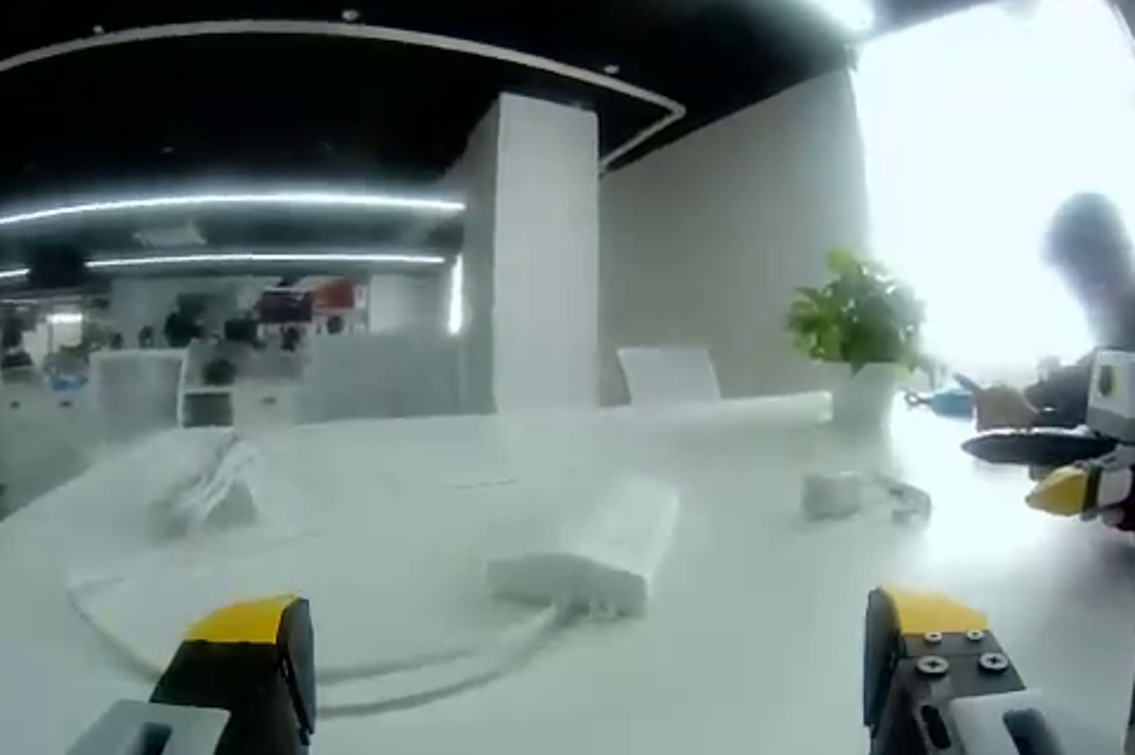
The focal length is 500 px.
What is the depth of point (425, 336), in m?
1.290
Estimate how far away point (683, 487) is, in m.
0.487
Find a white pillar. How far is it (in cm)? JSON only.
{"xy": [532, 154], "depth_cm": 303.5}
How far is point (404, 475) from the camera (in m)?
0.525
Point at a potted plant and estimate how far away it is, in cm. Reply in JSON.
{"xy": [855, 322], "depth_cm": 87.8}
